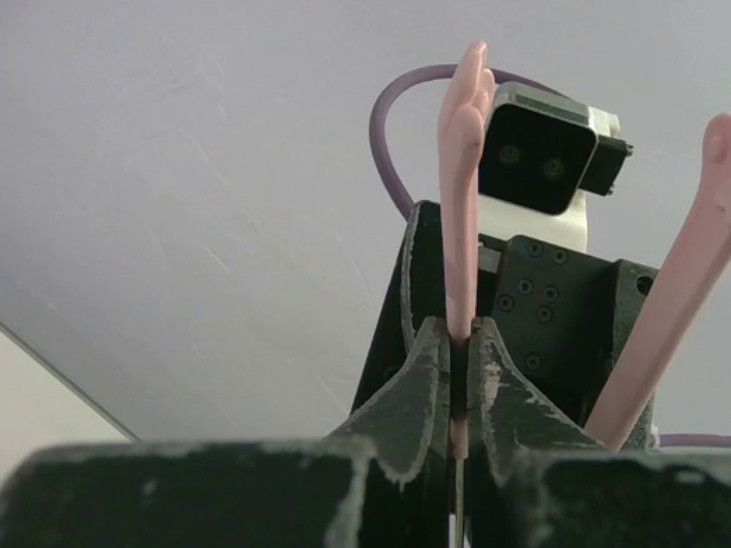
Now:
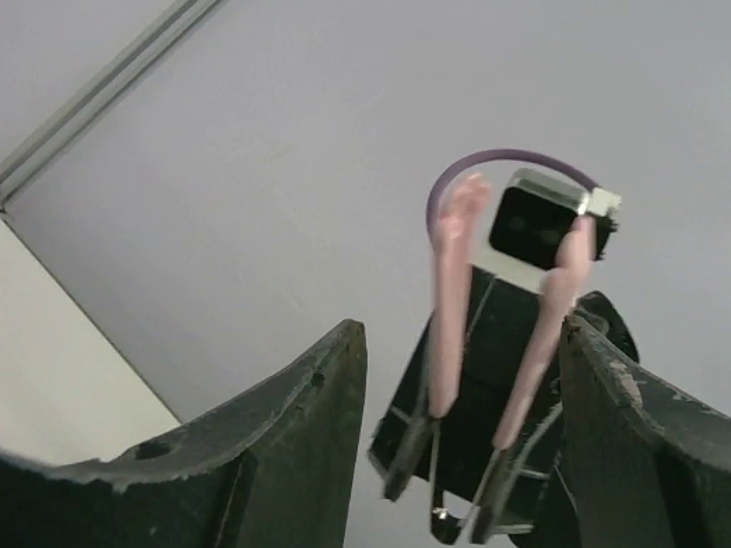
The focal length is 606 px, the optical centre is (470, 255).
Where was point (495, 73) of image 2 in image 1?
out of view
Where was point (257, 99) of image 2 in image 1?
[150, 19]
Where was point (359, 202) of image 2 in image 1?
[286, 138]
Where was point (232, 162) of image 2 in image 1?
[128, 97]
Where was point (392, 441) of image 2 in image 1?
moved
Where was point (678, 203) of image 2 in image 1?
[642, 125]
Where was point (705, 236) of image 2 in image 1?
[671, 161]
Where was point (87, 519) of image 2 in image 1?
on the gripper
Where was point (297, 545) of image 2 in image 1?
on the gripper
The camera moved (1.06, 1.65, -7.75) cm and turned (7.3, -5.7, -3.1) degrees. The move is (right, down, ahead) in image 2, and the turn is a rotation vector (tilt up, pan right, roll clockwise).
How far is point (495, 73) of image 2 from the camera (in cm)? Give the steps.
Same point in image 1: out of view, so can't triangulate
Depth ≈ 78.7 cm
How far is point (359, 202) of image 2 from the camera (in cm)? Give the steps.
Same point in image 1: (286, 138)
Lens distortion: small
With the camera's turn undone = (286, 138) rotated by (-7.3, 5.7, 3.1) degrees = (357, 211)
Parallax in y = 211 - 202 = 9 px, too small to triangulate
Depth ≈ 77.7 cm
